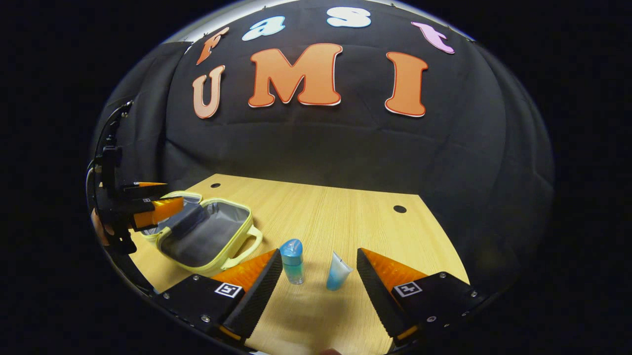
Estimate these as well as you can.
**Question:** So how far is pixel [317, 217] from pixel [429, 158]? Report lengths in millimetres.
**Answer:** 491

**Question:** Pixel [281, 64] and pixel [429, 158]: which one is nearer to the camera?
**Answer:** pixel [281, 64]

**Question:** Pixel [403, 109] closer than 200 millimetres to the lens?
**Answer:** No

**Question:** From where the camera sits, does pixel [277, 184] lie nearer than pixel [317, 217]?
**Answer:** No

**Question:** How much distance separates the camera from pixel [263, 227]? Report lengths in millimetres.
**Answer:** 427

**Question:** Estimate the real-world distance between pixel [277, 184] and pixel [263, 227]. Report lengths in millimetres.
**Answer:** 278

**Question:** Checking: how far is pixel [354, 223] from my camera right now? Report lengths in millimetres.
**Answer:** 460

